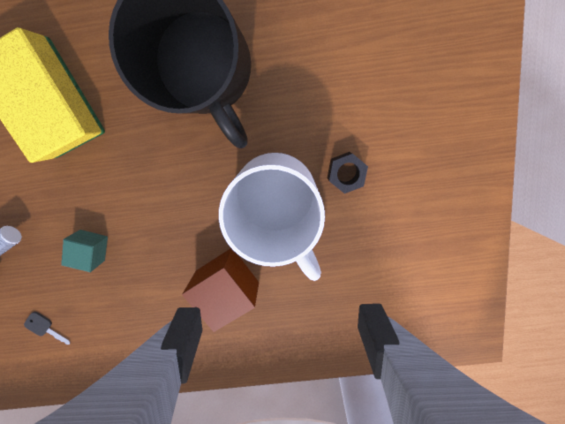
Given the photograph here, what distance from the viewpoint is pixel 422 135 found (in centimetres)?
30.4

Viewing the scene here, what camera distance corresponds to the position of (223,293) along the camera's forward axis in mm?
299

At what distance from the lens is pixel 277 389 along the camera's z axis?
2.484ft

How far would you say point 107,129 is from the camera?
0.31 m

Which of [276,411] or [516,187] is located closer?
[276,411]

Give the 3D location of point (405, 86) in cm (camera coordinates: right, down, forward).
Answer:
(10.9, -11.1, 29.3)

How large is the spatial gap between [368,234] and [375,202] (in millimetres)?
33

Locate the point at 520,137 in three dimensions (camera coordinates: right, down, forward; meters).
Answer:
(0.516, -0.162, 0.719)

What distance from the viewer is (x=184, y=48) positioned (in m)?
0.28

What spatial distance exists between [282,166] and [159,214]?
0.16 m

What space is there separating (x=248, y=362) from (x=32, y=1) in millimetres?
404

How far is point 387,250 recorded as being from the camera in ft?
1.11

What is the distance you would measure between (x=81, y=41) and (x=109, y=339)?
306 millimetres

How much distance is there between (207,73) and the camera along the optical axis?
0.29 metres

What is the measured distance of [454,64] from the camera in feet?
0.94

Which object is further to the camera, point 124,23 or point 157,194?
point 157,194
